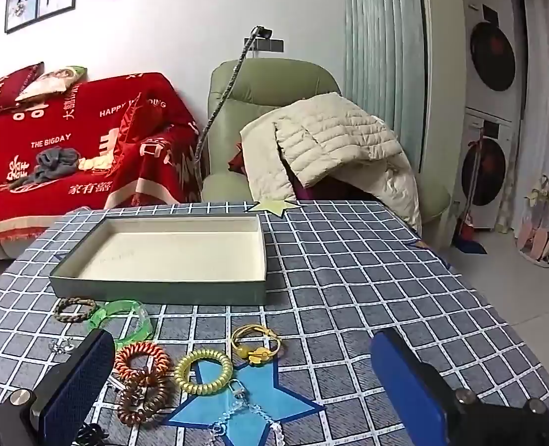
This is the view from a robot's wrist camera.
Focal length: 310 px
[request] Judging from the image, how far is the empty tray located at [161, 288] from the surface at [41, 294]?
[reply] That's roughly 198 millimeters.
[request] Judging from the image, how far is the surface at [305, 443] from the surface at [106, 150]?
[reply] That's roughly 1724 millimeters.
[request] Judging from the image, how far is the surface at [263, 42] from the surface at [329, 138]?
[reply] That's roughly 1335 millimeters.
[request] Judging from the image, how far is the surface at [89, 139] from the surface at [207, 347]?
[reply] That's roughly 1699 millimeters.
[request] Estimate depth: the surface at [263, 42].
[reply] I'd say 1770 millimeters.
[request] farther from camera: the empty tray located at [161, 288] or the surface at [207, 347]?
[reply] The empty tray located at [161, 288] lies farther out.
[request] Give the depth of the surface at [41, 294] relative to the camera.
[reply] Approximately 331 millimeters.
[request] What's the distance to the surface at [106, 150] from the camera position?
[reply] Depth: 1493 millimeters.
